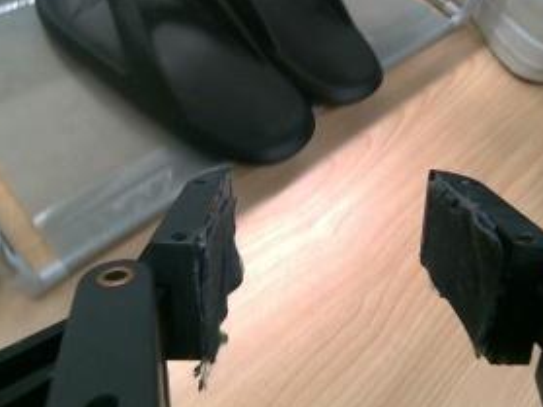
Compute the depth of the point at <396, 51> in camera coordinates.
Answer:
around 0.400 m
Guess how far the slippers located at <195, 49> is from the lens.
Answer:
around 0.320 m
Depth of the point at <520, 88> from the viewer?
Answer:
around 0.409 m
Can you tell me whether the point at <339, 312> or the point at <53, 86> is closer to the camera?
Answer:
the point at <339, 312>
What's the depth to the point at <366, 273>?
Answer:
around 0.293 m
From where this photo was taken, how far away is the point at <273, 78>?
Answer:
around 0.317 m
